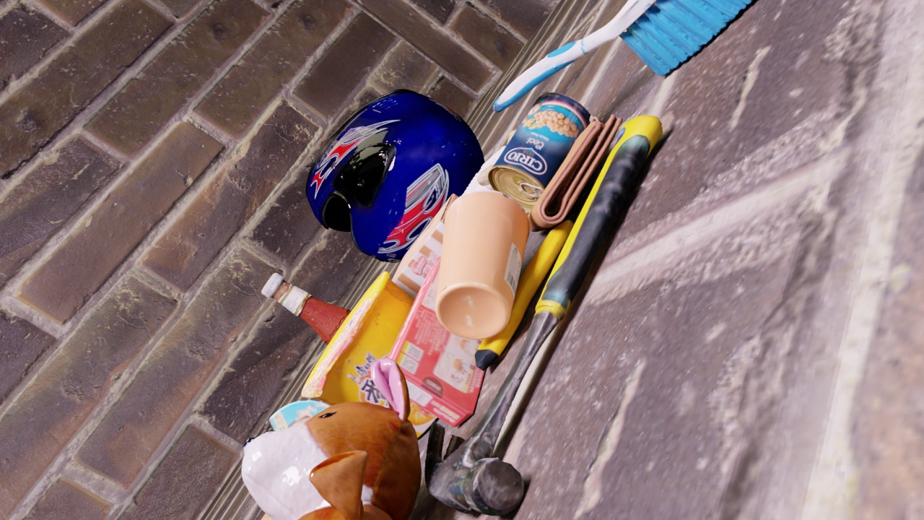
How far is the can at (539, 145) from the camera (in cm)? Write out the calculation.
Edge pixels: (571, 97), (506, 195)
True span parallel to the image plane: about 12.7 cm
Span in pixels = sqrt((571 - 506)^2 + (195 - 97)^2) = 118 px
Focal length: about 660 px
Distance = focal length * true span / span in pixels = 660 * 12.7 / 118 = 71.0 cm
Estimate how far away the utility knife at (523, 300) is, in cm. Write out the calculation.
Edge pixels: (567, 221), (479, 369)
True span parallel to the image plane: about 14.5 cm
Span in pixels = sqrt((567 - 479)^2 + (369 - 221)^2) = 172 px
Distance = focal length * true span / span in pixels = 660 * 14.5 / 172 = 55.6 cm
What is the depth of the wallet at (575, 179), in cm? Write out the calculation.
Edge pixels: (611, 114), (535, 230)
True span parallel to the image plane: about 12.6 cm
Span in pixels = sqrt((611 - 535)^2 + (230 - 114)^2) = 139 px
Distance = focal length * true span / span in pixels = 660 * 12.6 / 139 = 59.8 cm
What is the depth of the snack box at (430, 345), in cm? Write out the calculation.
Edge pixels: (438, 262), (457, 426)
True span parallel to the image plane: about 14.2 cm
Span in pixels = sqrt((457 - 438)^2 + (426 - 262)^2) = 165 px
Distance = focal length * true span / span in pixels = 660 * 14.2 / 165 = 56.8 cm
